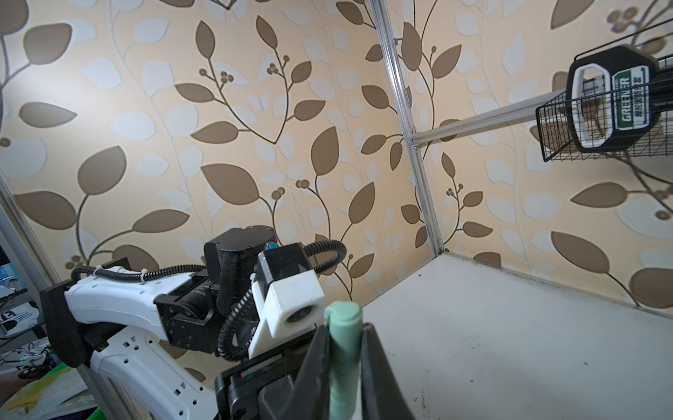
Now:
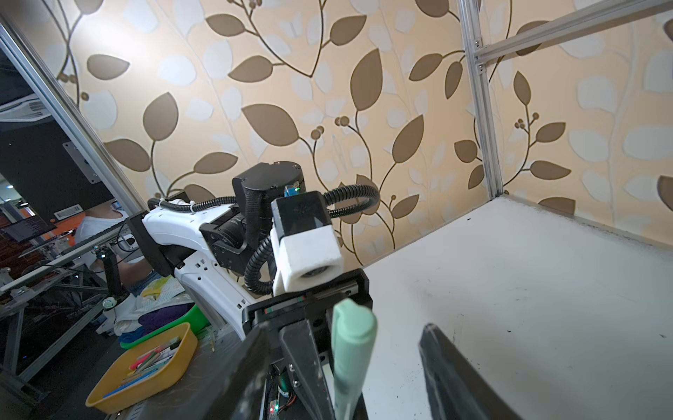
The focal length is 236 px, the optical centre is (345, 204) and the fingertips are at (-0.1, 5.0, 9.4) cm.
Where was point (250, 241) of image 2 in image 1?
[221, 306]
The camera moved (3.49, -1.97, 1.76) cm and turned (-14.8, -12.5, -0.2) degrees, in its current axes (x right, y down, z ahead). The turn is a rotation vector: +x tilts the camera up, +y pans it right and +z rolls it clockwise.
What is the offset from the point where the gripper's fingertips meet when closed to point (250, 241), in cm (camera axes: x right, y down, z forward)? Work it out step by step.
In image 1: (221, 306)
Lens distortion: small
Corrected for the turn = (221, 306) rotated by (14.8, 12.5, 0.2) degrees = (287, 234)
Disparity in x = 287 - 250 = 37 px
Pixels from centre = 287 - 345 = -58 px
Depth = (focal length * move right - pixels from centre * move ahead) / disparity = (236 * 3.49 - (-58) * 1.76) / 37 = (823.64 - (-102.08)) / 37 = 925.72 / 37 = 25.0 cm
Right of the camera ~ -10.1 cm
Down from the camera ~ 3.7 cm
From the fingertips = (right, down, depth) - fingertips = (-10.1, 3.7, 25.0) - (-0.1, 5.0, 9.4) = (-10.0, -1.3, 15.6) cm
Would the fingertips close on that exact spot? no
